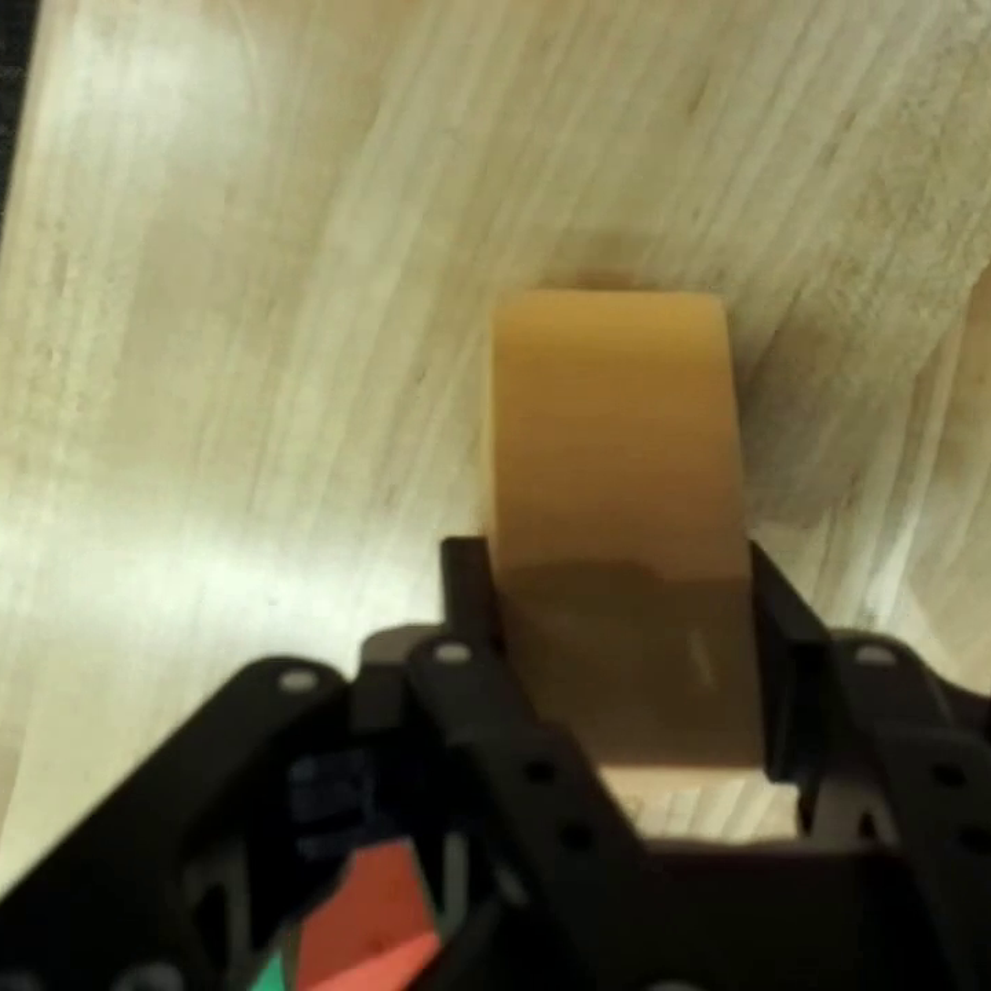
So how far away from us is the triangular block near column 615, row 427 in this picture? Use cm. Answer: Approximately 15.3 cm.
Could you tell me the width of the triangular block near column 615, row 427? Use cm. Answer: That'd be about 3.8 cm.
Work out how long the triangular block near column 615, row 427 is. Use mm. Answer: Probably 76 mm.
